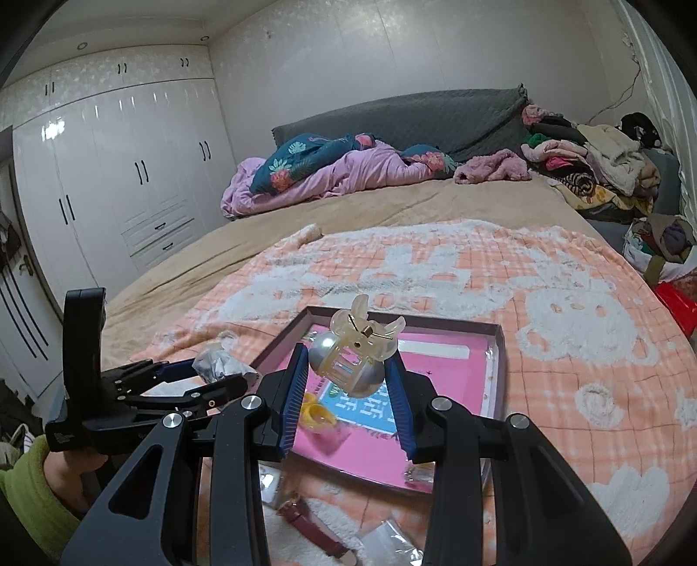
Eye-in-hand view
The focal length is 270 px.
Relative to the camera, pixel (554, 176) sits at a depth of 1.08 m.
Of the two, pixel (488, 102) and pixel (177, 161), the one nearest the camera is pixel (488, 102).
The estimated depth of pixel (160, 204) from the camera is 1.92 m.
